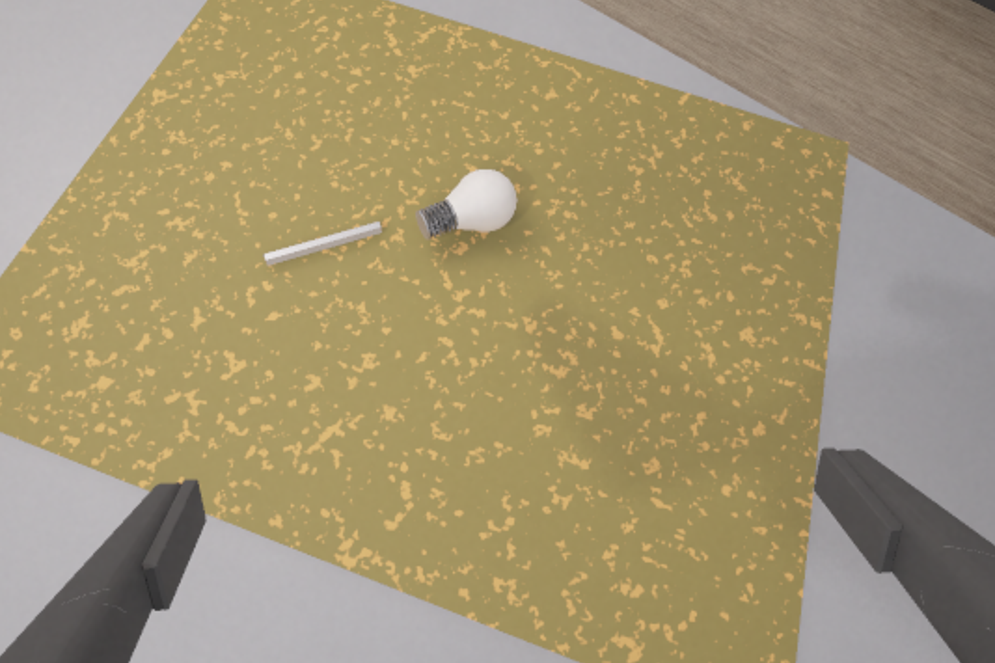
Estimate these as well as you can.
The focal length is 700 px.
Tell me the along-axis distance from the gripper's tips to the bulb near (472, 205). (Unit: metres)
0.180 m
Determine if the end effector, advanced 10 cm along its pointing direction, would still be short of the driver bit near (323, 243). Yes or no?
yes
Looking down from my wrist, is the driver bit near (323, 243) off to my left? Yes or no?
yes
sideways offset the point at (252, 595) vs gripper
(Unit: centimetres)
left 7.8 cm
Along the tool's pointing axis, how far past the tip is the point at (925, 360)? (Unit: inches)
6.2 in
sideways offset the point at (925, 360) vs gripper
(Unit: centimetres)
right 19.7 cm
